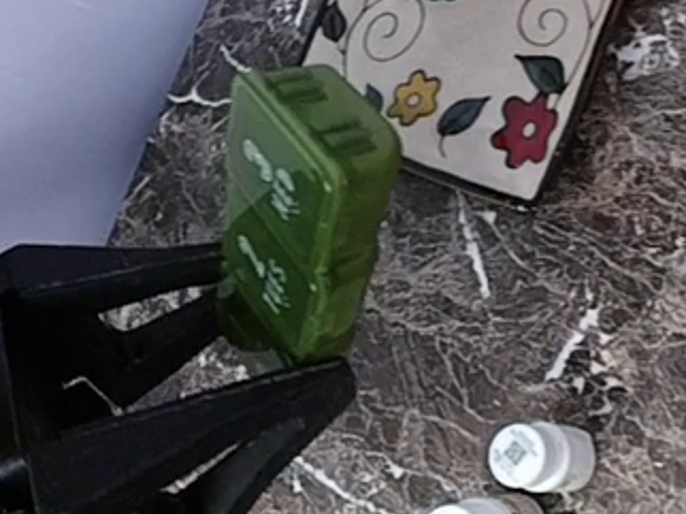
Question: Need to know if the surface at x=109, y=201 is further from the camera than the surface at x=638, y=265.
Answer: yes

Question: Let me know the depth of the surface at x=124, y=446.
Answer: Somewhere near 6.0 inches.

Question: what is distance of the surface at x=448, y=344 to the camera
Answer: It's 14.5 inches away.

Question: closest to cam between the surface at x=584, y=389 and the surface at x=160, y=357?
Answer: The surface at x=160, y=357 is closest.

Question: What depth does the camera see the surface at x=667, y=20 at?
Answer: It's 12.6 inches away.

